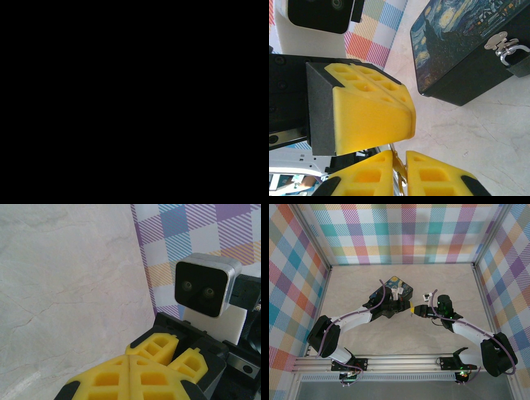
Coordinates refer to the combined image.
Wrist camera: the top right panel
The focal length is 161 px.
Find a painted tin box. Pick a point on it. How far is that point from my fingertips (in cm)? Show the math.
Where the fingertips would meet: pixel (400, 159), depth ~ 9.3 cm
Painted tin box: pixel (461, 37), depth ~ 19.6 cm
Forward = object depth - fingertip depth = 19.6 - 9.3 = 10.3 cm
Right of the fingertips ~ 7.7 cm
Down from the fingertips ~ -11.1 cm
Total distance = sqrt(forward**2 + right**2 + down**2) = sqrt(10.3**2 + 7.7**2 + (-11.1)**2) = 17.0 cm
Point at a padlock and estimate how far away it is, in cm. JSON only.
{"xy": [508, 50], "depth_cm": 16.9}
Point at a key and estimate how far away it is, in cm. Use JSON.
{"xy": [396, 162], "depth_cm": 8.7}
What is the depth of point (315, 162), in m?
0.399
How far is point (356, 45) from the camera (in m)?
0.683
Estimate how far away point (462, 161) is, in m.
0.248
